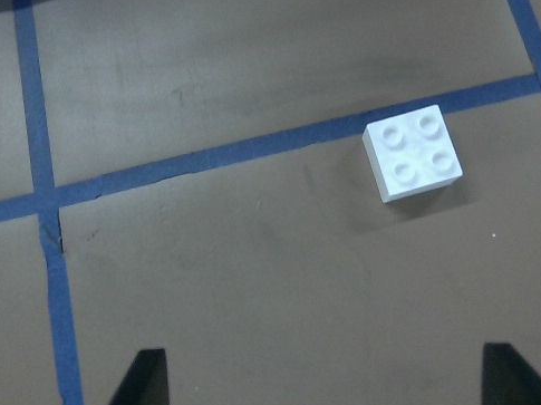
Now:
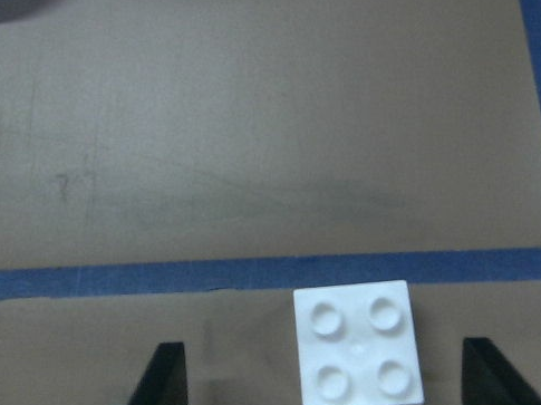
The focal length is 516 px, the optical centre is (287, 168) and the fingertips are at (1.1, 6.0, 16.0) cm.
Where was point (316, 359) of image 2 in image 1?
[391, 162]
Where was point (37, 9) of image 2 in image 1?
out of view
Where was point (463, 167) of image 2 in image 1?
[457, 35]
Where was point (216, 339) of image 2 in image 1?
[315, 176]
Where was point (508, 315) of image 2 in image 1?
[503, 122]
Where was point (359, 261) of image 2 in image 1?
[400, 107]
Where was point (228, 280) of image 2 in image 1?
[313, 138]
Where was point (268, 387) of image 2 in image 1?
[356, 199]
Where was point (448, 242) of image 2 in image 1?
[457, 84]
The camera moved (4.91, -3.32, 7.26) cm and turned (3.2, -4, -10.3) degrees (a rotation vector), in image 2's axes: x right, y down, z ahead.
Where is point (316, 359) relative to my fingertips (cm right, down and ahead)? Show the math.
Same point in image 1: (391, 162)
Lens distortion: small
Corrected for the turn = (391, 162) rotated by (-3.2, 4, 10.3) degrees = (426, 213)
Shift in y = 213 - 359 = -146 px
Pixels from centre = 213 - 168 = 45 px
Depth = (focal length * move down - pixels from centre * move ahead) / shift = (516 * (-3.32) - 45 * 7.26) / (-146) = (-1713.12 - 326.7) / (-146) = -2039.82 / (-146) = 14.0 cm
Right of the camera = (x - centre x) * depth / focal length = (316 - 287) * 14.0 / 516 = 0.8 cm
Down from the camera = (y - centre y) * depth / focal length = (359 - 168) * 14.0 / 516 = 5.2 cm
From the fingertips = (right, down, depth) - fingertips = (0.8, 5.2, 14.0) - (1.1, 6.0, 16.0) = (-0.3, -0.8, -2.0) cm
Between the fingers? yes
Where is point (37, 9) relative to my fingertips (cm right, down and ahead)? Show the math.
Same point in image 1: out of view, so can't triangulate
Depth: about 20.3 cm
Right of the camera = (x - centre x) * depth / focal length = (37 - 287) * 20.3 / 516 = -9.8 cm
Down from the camera = (y - centre y) * depth / focal length = (9 - 168) * 20.3 / 516 = -6.3 cm
From the fingertips = (right, down, depth) - fingertips = (-9.8, -6.3, 20.3) - (1.1, 6.0, 16.0) = (-10.9, -12.3, 4.3) cm
Between the fingers? no
